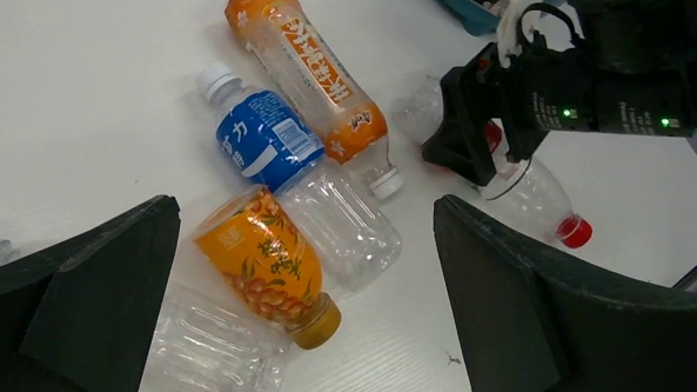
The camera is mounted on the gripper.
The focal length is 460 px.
Operator: Out of the blue-labelled bottle at (260, 137) and the short orange bottle at (265, 263), which is closer to where the gripper's fingertips are?
Robot: The short orange bottle.
Operator: How should the gripper move sideways to get away from the long orange bottle at (303, 74): to the left or to the right?
Robot: Right.
Operator: Looking at the frame, which way is the blue-labelled bottle at (260, 137) from the long orange bottle at (303, 74), up or down?
Robot: Down.
